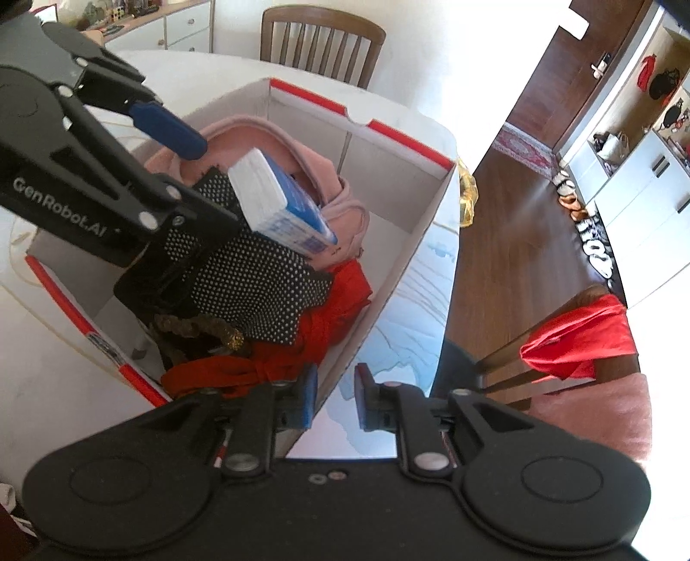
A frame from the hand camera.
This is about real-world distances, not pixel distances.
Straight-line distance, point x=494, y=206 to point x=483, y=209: 11.6 cm.
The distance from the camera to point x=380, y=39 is 81.7 cm.
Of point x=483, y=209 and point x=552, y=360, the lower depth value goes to point x=552, y=360.
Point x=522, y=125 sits 224.0 cm from the camera.
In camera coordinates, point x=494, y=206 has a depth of 163.4 cm.
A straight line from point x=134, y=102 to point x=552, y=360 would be 56.6 cm long.
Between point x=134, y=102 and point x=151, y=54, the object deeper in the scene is point x=151, y=54.
